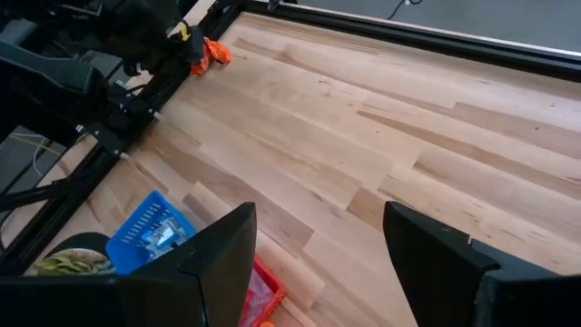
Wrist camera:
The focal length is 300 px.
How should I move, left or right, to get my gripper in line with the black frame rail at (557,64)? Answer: Right.
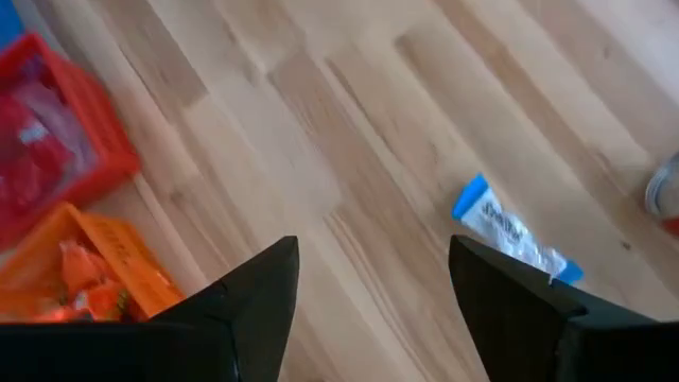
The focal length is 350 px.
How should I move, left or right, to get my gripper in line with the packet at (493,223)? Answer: Right.
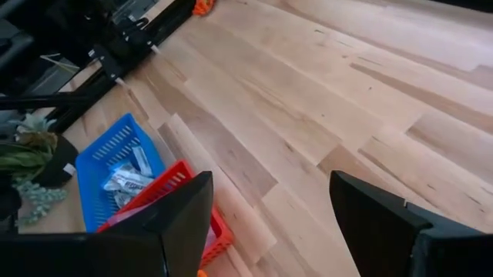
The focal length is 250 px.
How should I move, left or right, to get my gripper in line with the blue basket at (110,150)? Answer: Left.
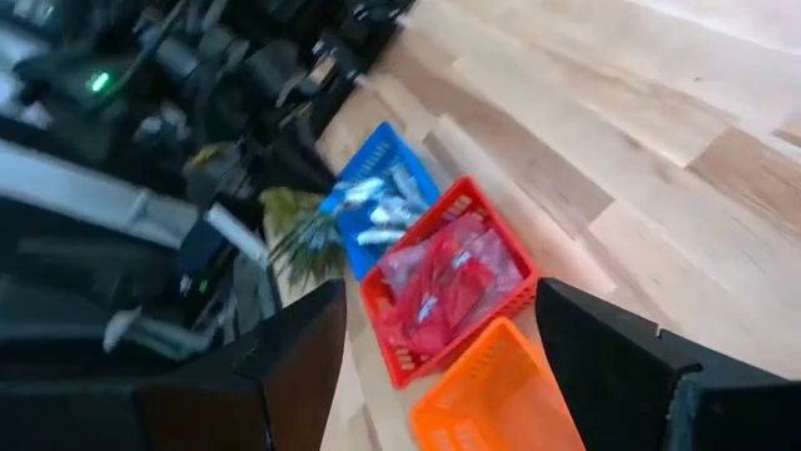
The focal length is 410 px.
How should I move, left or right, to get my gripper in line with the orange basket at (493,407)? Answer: Right.
